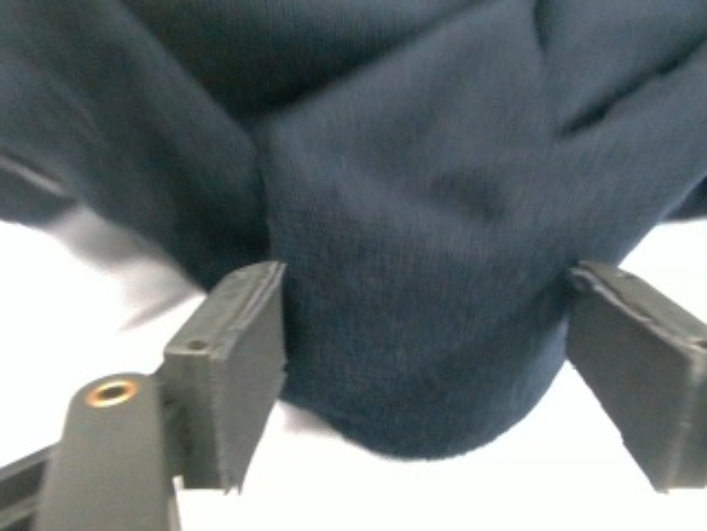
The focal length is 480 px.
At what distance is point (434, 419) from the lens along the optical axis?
11.8cm

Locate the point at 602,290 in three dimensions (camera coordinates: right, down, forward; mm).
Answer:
(46, 5, 85)

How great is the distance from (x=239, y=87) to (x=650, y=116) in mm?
102

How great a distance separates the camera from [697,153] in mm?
113

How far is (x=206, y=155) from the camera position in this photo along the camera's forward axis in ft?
0.330

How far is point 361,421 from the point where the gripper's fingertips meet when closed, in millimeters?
34

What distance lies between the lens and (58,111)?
9.8 cm

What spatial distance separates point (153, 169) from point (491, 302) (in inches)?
3.02

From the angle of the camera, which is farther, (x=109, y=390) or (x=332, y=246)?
(x=332, y=246)

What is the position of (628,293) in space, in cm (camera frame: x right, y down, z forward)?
(4.8, 0.5, 8.2)

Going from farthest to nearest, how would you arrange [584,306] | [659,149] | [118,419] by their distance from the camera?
[659,149] → [584,306] → [118,419]

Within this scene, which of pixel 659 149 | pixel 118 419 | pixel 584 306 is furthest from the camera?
pixel 659 149

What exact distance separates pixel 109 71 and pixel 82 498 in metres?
0.076

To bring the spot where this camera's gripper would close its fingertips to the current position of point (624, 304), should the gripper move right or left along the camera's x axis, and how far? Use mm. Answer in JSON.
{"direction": "right", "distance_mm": 31}

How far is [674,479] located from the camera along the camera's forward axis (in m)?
0.070

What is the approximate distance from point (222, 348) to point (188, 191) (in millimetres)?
49

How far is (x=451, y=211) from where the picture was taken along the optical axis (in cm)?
10.2

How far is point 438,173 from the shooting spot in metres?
0.107

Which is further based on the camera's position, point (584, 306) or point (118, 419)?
point (584, 306)

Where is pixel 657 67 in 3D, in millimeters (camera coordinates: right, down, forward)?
(91, -59, 138)

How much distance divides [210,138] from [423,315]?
0.057 m

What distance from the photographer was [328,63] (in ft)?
0.359

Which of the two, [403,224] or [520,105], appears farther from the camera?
[520,105]

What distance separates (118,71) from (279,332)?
0.192ft

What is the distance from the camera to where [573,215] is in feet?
0.331

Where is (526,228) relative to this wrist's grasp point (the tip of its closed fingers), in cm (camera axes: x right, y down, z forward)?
(2.0, -1.5, -1.5)

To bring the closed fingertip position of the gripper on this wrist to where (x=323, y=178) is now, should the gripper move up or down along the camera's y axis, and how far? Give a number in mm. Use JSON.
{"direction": "up", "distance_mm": 25}
